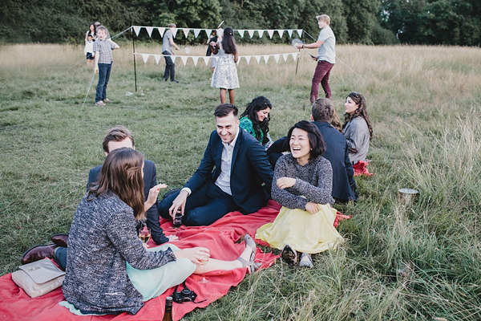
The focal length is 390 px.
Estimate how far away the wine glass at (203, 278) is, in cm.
315.0
